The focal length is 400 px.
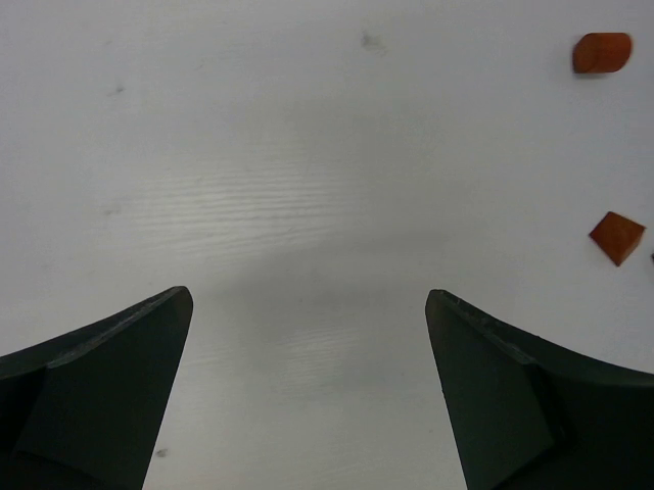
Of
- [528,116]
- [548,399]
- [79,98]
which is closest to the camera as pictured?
[548,399]

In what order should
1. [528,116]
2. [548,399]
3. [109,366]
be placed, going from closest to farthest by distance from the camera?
[548,399] < [109,366] < [528,116]

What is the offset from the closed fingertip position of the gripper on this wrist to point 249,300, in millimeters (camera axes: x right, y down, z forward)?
(-50, 20, 156)

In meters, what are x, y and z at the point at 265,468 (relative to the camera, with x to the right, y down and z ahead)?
(-0.045, 0.170, 0.312)

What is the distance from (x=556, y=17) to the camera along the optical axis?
0.32 m

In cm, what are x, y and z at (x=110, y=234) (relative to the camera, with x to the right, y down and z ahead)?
(-15.6, -1.3, 29.2)

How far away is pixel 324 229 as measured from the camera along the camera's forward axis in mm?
309

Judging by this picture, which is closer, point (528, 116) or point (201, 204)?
point (201, 204)

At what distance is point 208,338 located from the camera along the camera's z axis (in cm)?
30.3

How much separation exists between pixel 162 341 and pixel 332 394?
0.22m

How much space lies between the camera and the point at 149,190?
0.963 ft

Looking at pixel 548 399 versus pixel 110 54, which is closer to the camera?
pixel 548 399

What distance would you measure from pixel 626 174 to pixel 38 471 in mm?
422

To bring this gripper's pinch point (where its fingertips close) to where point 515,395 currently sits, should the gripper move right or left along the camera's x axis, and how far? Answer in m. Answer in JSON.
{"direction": "right", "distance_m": 0.046}

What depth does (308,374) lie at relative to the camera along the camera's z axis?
31.3cm

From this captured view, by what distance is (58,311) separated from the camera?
0.950ft

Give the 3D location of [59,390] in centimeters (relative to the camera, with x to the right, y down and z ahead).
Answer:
(-5.0, 2.6, 7.5)

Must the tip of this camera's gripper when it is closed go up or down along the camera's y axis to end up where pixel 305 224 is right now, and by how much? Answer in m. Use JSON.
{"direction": "up", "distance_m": 0.038}

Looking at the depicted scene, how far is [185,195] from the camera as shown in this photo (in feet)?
0.97

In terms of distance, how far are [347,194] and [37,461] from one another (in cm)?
26.3

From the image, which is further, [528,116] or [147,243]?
[528,116]

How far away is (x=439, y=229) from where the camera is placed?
32.0 cm

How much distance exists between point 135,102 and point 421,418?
0.33 m

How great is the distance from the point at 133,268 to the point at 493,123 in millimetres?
303

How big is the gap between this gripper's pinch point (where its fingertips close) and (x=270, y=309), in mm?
164

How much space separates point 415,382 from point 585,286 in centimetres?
16.7

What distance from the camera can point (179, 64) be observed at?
0.29 m
